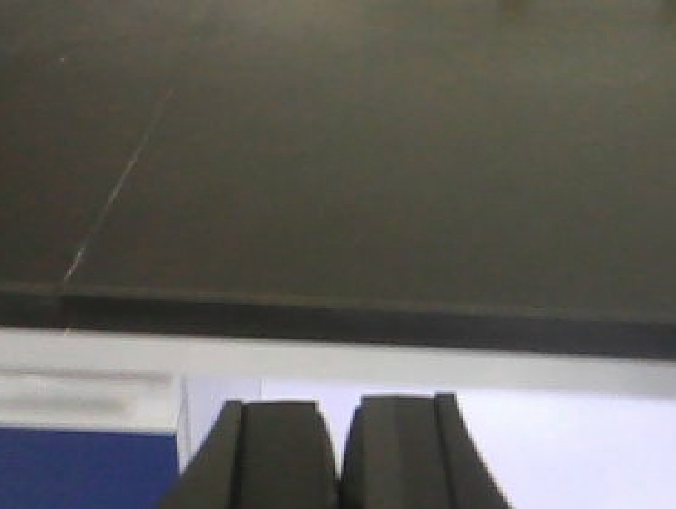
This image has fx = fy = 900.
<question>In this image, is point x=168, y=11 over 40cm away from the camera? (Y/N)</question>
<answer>Y</answer>
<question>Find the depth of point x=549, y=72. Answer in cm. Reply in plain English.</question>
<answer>The camera sees point x=549, y=72 at a depth of 68.6cm.</answer>
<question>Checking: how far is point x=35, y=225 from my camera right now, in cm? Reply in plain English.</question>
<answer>The depth of point x=35, y=225 is 47.3cm.</answer>
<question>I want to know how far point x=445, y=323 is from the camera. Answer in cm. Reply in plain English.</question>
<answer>The scene depth at point x=445, y=323 is 42.1cm.</answer>
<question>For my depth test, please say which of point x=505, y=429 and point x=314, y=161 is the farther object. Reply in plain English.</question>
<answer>Between point x=505, y=429 and point x=314, y=161, the object deeper in the scene is point x=505, y=429.</answer>
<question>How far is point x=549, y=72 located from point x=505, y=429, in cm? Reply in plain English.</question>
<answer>A string stretched from point x=549, y=72 to point x=505, y=429 would measure 39.2cm.</answer>
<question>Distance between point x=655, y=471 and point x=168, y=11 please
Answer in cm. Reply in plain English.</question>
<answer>Between point x=655, y=471 and point x=168, y=11, the distance is 66.0cm.</answer>
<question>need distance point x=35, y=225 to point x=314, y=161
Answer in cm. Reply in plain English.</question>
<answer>The vector from point x=35, y=225 to point x=314, y=161 has a length of 16.6cm.</answer>
